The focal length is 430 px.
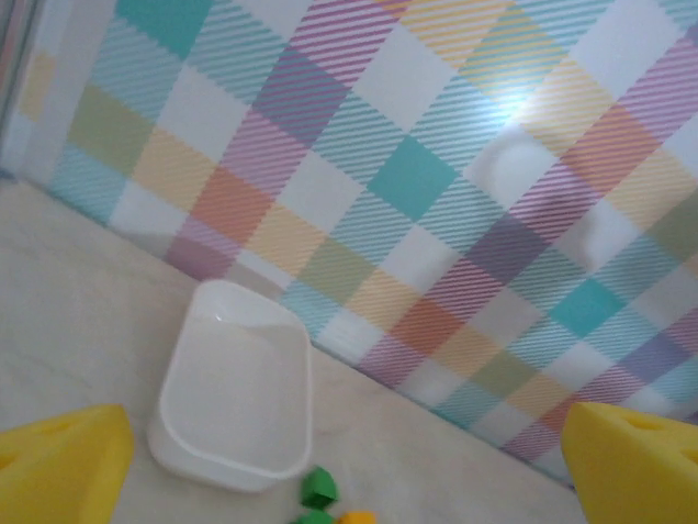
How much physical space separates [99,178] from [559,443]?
2.979 feet

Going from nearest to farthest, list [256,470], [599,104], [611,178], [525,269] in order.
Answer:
[256,470]
[599,104]
[611,178]
[525,269]

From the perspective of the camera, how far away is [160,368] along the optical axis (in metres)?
0.480

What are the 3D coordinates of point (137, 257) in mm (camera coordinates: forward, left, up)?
(581, 288, 6)

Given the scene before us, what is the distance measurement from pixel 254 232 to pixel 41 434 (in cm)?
53.9

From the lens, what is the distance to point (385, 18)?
0.473m

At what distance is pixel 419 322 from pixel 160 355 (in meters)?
0.380

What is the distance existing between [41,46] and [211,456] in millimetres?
490

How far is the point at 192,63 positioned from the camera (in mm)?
496

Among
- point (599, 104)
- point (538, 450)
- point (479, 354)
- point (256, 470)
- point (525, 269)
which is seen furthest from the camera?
point (538, 450)

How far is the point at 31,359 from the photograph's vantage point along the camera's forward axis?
1.313 ft

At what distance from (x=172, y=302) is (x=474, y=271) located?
0.425 metres

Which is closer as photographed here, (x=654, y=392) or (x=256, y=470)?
(x=256, y=470)

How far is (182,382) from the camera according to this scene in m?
0.482

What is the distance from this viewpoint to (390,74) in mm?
502

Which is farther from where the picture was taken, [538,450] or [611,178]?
[538,450]

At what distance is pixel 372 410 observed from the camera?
25.80 inches

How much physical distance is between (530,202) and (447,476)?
0.421 metres

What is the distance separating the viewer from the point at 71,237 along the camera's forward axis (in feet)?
1.755

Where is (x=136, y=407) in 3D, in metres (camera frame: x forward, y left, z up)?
(0.431, 0.216, -0.147)

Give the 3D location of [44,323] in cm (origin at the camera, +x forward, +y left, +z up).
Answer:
(43.4, 31.3, -6.3)

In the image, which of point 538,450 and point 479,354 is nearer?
point 479,354

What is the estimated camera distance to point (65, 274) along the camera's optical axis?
1.611 feet
